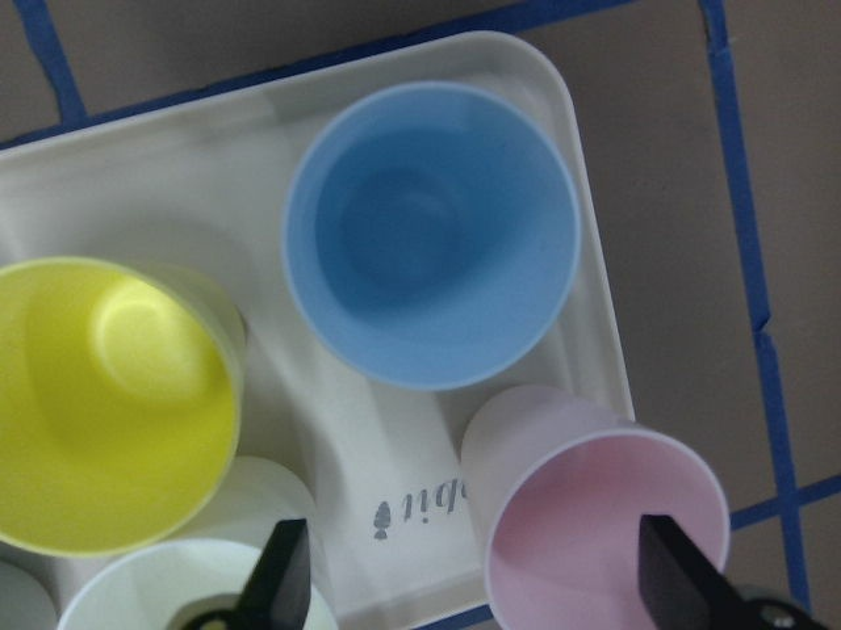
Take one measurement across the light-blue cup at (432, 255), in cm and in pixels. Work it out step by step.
True size ≈ 7.6 cm
Endpoints: (432, 83), (432, 389)
Size in pixels = 389 − 83 = 306 px
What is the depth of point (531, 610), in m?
0.205
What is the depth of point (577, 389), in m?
0.258
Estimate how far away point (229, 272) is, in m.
0.223
